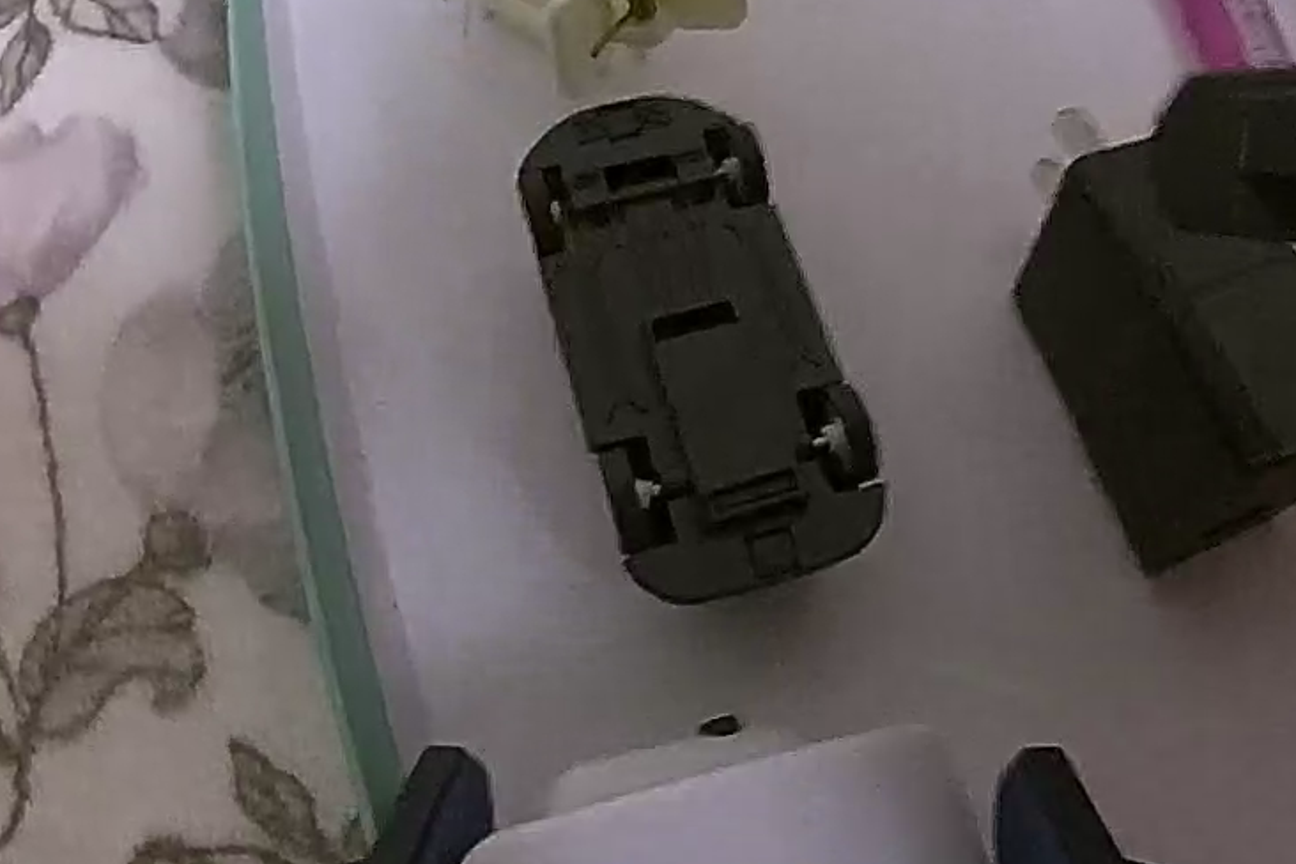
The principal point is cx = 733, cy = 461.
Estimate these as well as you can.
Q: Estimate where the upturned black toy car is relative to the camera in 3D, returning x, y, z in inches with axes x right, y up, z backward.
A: [-0.2, 0.6, -5.3]
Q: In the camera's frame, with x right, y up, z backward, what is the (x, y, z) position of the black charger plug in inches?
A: [2.3, 0.6, -4.9]
